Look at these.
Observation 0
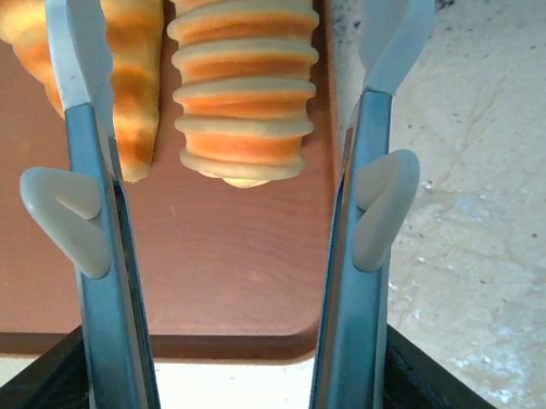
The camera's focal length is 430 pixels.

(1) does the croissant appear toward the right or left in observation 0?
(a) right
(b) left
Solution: b
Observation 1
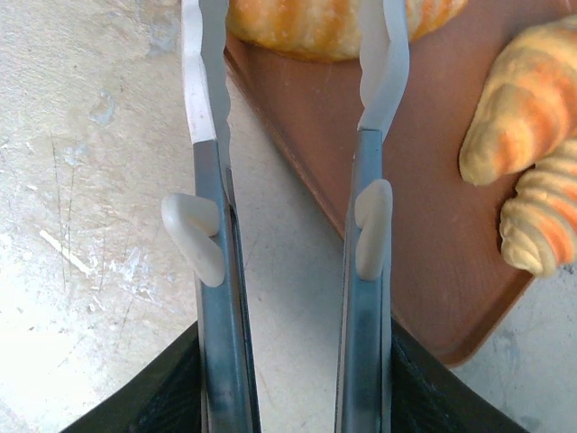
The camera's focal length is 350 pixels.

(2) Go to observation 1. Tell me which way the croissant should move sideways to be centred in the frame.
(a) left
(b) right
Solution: a
